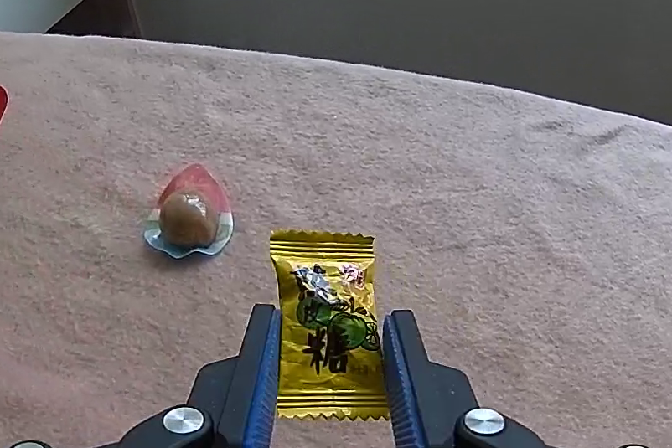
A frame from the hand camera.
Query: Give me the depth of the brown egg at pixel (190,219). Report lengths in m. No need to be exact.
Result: 0.21
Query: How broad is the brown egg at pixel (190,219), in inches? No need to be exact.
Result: 1
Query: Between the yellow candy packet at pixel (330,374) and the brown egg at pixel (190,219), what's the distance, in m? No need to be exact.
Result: 0.12
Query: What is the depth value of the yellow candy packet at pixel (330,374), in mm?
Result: 112
